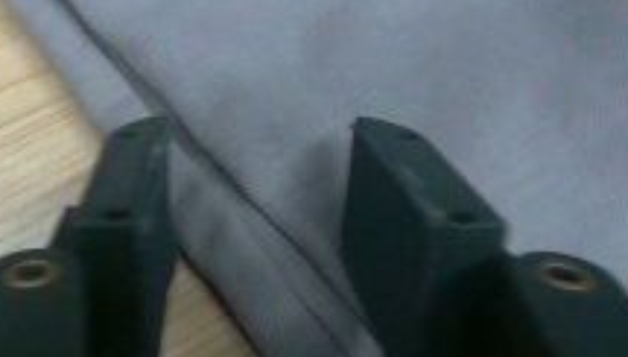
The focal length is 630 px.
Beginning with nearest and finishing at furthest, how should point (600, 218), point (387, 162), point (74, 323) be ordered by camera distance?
point (74, 323), point (387, 162), point (600, 218)

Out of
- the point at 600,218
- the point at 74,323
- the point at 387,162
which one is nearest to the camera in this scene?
the point at 74,323

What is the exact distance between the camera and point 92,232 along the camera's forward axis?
0.225 ft

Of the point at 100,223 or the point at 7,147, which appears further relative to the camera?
the point at 7,147

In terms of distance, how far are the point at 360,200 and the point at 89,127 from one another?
0.054m

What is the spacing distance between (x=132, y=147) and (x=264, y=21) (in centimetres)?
4.0

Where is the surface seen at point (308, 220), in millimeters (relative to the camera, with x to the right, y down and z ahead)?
(-1, 6, 97)

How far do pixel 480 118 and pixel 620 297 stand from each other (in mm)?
45

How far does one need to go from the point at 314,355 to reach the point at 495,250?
0.101 feet

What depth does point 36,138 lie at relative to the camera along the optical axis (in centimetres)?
11.5

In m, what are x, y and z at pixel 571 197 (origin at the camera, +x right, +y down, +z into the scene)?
(0.038, 0.003, 0.105)

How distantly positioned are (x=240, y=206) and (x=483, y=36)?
5.3cm

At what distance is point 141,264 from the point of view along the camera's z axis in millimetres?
71

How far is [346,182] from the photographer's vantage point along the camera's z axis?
9.4cm

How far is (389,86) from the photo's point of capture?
0.110m

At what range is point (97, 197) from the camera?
7.4 cm

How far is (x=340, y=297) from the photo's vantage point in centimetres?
9.4

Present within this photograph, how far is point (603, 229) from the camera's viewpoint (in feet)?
0.339

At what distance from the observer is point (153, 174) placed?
3.20 inches

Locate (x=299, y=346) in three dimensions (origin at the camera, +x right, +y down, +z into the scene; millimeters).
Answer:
(-2, 24, 92)

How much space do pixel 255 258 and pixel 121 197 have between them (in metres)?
0.027

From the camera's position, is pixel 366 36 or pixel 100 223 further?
pixel 366 36
